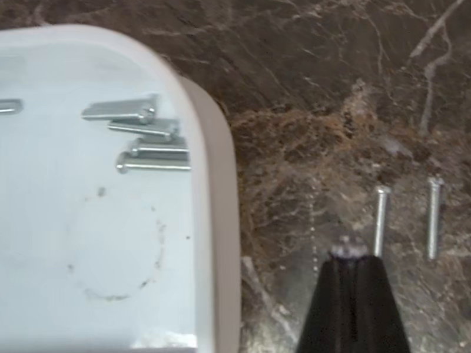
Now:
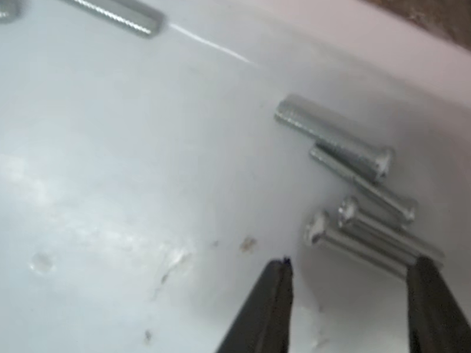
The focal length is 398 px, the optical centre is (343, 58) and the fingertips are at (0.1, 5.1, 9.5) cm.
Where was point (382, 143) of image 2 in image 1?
[146, 102]
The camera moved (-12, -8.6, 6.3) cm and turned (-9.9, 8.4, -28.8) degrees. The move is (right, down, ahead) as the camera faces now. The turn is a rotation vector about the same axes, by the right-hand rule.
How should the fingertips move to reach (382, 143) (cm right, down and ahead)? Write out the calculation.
Same point in image 1: (146, 102)
Lens distortion: small
Corrected for the turn = (146, 102) rotated by (9.9, -8.4, 28.8) degrees = (86, -90)
Disparity in x = 86 - 382 = -296 px
Pixels from centre = 86 - 343 = -257 px
Depth = (focal length * move right - pixels from centre * move ahead) / disparity = (398 * (-12) - (-257) * 6.3) / (-296) = (-4776 - (-1619.1)) / (-296) = -3156.9 / (-296) = 10.7 cm
Right of the camera: about 1.0 cm
Down from the camera: about 2.1 cm
From the fingertips = (right, down, depth) - fingertips = (1.0, 2.1, 10.7) - (0.1, 5.1, 9.5) = (0.9, -3.0, 1.2) cm
Would closing now pinch that exact spot? no
